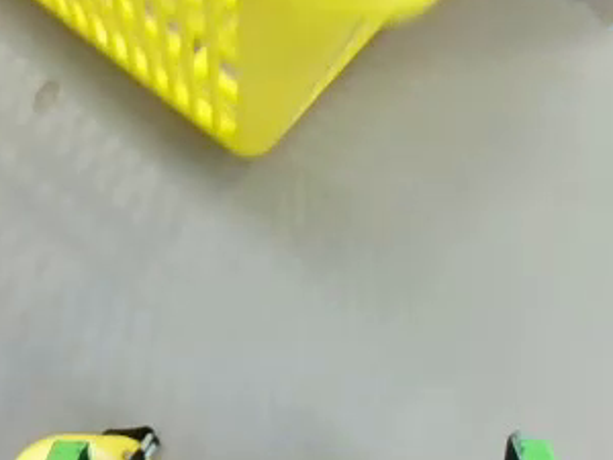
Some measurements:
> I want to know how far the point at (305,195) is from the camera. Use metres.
The point at (305,195) sits about 0.327 m away.
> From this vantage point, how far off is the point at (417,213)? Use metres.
It's about 0.333 m away.
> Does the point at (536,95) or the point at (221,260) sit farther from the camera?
Probably the point at (536,95).
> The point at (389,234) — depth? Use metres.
The point at (389,234) sits about 0.329 m away.
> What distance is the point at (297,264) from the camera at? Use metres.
It's 0.318 m away.
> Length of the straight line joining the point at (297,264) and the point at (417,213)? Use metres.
Estimated: 0.061 m.
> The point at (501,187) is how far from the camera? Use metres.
That's 0.344 m.
